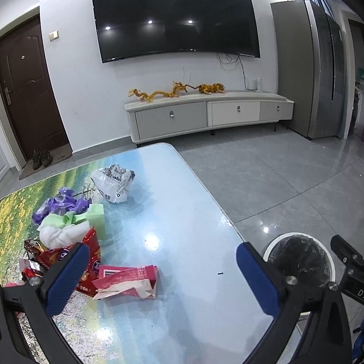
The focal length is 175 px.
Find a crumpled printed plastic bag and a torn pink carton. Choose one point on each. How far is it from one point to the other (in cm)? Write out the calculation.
Crumpled printed plastic bag: pixel (116, 182), depth ≈ 28.9 cm
Torn pink carton: pixel (128, 280), depth ≈ 16.5 cm
Gap across the image ≈ 11.8 cm
Depth gap = 28.9 − 16.5 = 12.4 cm
Distance = √(gap across the image² + depth gap²) = √(11.8² + 12.4²) = 17.1 cm
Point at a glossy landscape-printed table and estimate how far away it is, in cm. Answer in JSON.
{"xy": [188, 228], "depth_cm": 24.0}
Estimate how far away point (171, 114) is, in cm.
126.0
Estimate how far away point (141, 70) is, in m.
1.232
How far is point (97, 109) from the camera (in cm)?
135.7
